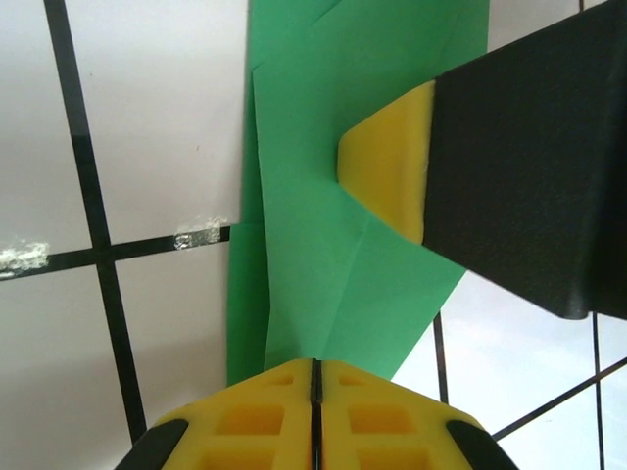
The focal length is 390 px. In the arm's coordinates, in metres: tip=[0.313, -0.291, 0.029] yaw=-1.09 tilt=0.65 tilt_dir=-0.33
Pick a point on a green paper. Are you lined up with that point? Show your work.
Green paper: pixel (249, 296)
Spot straight below the gripper: (282, 353)
Offset right in the picture ≈ -0.010 m
Offset up in the picture ≈ 0.018 m
Picture right, in the arm's axes = (cos(yaw), sin(yaw)) = (cos(-1.09), sin(-1.09)) = (0.462, -0.887)
Picture up, in the arm's axes = (-sin(yaw), cos(yaw)) = (0.887, 0.462)
Move = offset right · picture right + offset up · picture up = -0.010 · (0.462, -0.887) + 0.018 · (0.887, 0.462) = (0.011, 0.017) m
Goal = tip + move = (0.313, -0.291) + (0.011, 0.017) = (0.324, -0.274) m
Length of the move = √(0.011² + 0.017²) = 0.02025 m
Lined up (within 0.02 m)? 0.02025 ≥ 0.02, so no
